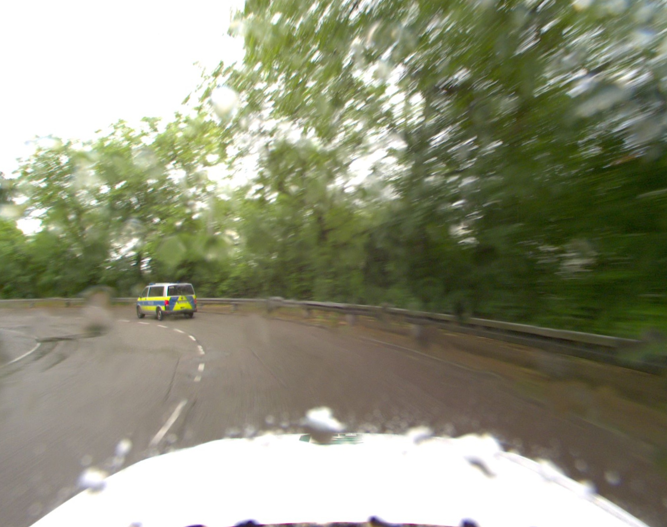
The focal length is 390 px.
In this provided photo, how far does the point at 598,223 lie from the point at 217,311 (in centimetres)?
1979

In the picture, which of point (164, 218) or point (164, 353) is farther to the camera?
point (164, 218)

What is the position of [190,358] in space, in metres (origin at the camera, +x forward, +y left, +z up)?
(8.81, 3.33, -2.19)

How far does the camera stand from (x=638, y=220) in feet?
24.3

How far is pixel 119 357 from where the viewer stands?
9495mm

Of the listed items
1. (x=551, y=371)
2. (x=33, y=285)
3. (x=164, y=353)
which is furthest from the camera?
(x=33, y=285)

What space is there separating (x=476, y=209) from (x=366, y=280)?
7.40 m

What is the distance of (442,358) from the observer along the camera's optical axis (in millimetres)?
6936

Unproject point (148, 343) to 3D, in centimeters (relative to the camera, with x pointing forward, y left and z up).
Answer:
(1162, 567, -244)

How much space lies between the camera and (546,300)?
8.17 metres

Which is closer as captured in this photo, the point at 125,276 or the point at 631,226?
the point at 631,226

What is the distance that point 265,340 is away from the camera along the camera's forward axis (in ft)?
36.4

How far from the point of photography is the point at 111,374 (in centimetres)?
745

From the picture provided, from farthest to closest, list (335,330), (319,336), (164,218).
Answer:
(164,218) > (335,330) > (319,336)

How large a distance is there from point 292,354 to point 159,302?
14354 mm

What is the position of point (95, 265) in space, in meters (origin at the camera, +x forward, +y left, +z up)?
(34.90, 21.76, -0.21)

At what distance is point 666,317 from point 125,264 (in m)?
34.3

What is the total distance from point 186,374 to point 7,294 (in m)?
42.6

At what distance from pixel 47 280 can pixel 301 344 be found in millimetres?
36145

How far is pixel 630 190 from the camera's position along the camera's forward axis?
686 centimetres

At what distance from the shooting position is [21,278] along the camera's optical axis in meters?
35.1

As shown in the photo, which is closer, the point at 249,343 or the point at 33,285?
the point at 249,343

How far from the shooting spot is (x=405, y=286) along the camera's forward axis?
45.7 ft
